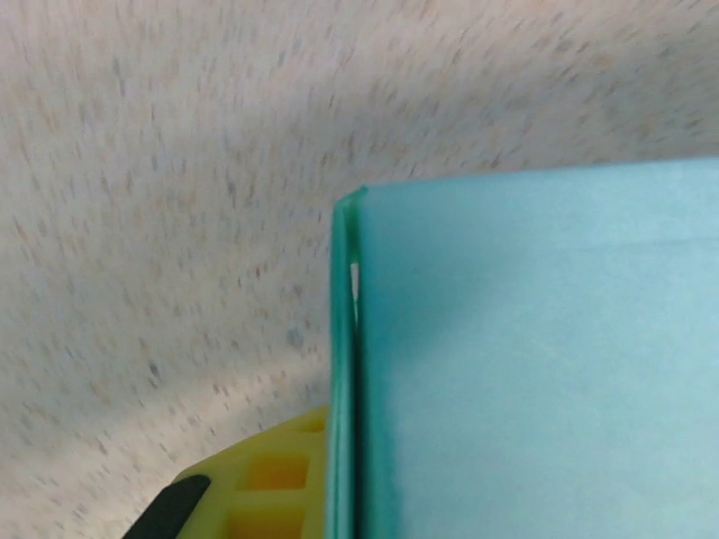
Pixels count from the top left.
Is pixel 85,69 in excess of 0.4 m from the lens? (Y/N)

N

Let me know the depth of pixel 248,181. Use meters.

Roughly 0.192 m.

What's the 3D distance pixel 85,69 to pixel 145,94? Use meters.

0.034 m

What's the range from the camera to pixel 520,29? Use meters.

About 0.185 m from the camera.

Give me the depth of pixel 363,181. Use meters.

Its depth is about 0.186 m.

Can you tell if pixel 145,94 is more than 0.3 m away from the camera? (Y/N)

N

